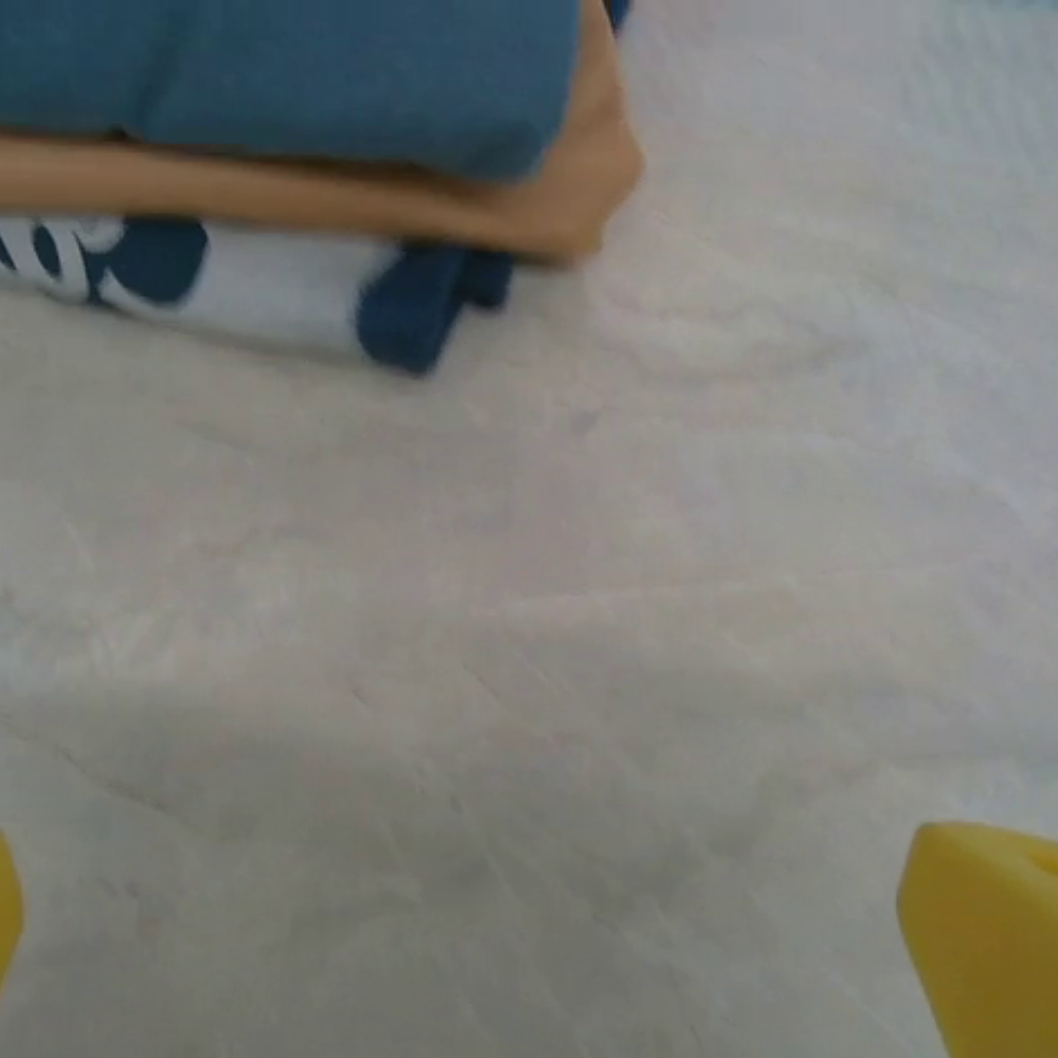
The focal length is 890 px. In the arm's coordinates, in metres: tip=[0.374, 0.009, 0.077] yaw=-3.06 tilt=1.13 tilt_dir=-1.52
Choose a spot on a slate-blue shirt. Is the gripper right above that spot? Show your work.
Slate-blue shirt: pixel (194, 57)
Spot straight below the gripper: (433, 995)
Error right in the image ≈ -0.053 m
Error up in the image ≈ 0.160 m
Image right, in the arm's axes = (cos(yaw), sin(yaw)) = (cos(-3.06), sin(-3.06)) = (-0.997, -0.082)
Image up, in the arm's axes = (-sin(yaw), cos(yaw)) = (0.082, -0.997)
Move = error right × image right + error up × image up = -0.053 × (-0.997, -0.082) + 0.160 × (0.082, -0.997) = (0.066, -0.155) m
Goal = tip + move = (0.374, 0.009) + (0.066, -0.155) = (0.440, -0.146) m
Length of the move = √(0.066² + (-0.155)²) = 0.168 m
Lined up (within 0.02 m)? 0.168 ≥ 0.02, so no
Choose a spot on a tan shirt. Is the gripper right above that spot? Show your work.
Tan shirt: pixel (194, 180)
Spot straight below the gripper: (433, 995)
Error right in the image ≈ -0.060 m
Error up in the image ≈ 0.166 m
Image right, in the arm's axes = (cos(yaw), sin(yaw)) = (cos(-3.06), sin(-3.06)) = (-0.997, -0.082)
Image up, in the arm's axes = (-sin(yaw), cos(yaw)) = (0.082, -0.997)
Move = error right × image right + error up × image up = -0.060 × (-0.997, -0.082) + 0.166 × (0.082, -0.997) = (0.073, -0.161) m
Goal = tip + move = (0.374, 0.009) + (0.073, -0.161) = (0.447, -0.152) m
Length of the move = √(0.073² + (-0.161)²) = 0.177 m
Lined up (within 0.02 m)? 0.177 ≥ 0.02, so no
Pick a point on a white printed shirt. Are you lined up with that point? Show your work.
White printed shirt: pixel (126, 266)
Spot straight below the gripper: (433, 995)
Error right in the image ≈ -0.077 m
Error up in the image ≈ 0.156 m
Image right, in the arm's axes = (cos(yaw), sin(yaw)) = (cos(-3.06), sin(-3.06)) = (-0.997, -0.082)
Image up, in the arm's axes = (-sin(yaw), cos(yaw)) = (0.082, -0.997)
Move = error right × image right + error up × image up = -0.077 × (-0.997, -0.082) + 0.156 × (0.082, -0.997) = (0.090, -0.149) m
Goal = tip + move = (0.374, 0.009) + (0.090, -0.149) = (0.464, -0.140) m
Length of the move = √(0.090² + (-0.149)²) = 0.174 m
Lined up (within 0.02 m)? 0.174 ≥ 0.02, so no
